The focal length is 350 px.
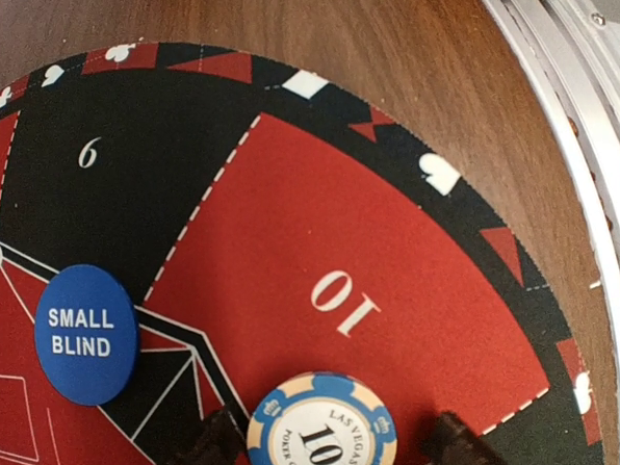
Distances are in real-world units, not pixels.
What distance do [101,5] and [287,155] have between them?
160mm

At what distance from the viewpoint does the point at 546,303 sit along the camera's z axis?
0.321ft

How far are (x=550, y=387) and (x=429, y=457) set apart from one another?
1.90 inches

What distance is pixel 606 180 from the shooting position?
4.33 inches

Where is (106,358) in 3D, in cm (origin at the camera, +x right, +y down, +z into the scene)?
(-6.7, 4.0, 9.7)

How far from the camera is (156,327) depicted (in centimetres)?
10.3

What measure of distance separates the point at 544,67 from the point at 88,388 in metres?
0.227

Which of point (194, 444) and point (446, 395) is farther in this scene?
point (446, 395)

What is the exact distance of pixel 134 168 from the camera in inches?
4.62

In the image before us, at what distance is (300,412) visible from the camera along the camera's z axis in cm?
8.3

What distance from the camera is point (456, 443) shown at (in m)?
0.073

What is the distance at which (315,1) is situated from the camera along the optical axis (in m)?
0.138

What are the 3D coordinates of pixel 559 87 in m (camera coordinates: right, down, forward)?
(0.112, -0.068, 0.122)

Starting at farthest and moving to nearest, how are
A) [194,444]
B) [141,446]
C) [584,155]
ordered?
1. [584,155]
2. [141,446]
3. [194,444]

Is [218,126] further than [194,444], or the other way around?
[218,126]

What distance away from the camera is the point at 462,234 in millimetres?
105

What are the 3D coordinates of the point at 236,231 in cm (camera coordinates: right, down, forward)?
(-2.3, 0.0, 10.9)

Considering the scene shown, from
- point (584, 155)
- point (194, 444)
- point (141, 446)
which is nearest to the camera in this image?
point (194, 444)

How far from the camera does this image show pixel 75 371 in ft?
0.315

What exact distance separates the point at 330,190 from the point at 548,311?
8.5cm

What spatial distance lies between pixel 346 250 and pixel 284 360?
3.8 centimetres

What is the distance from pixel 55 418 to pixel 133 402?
40 mm

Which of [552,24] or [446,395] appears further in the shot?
[552,24]
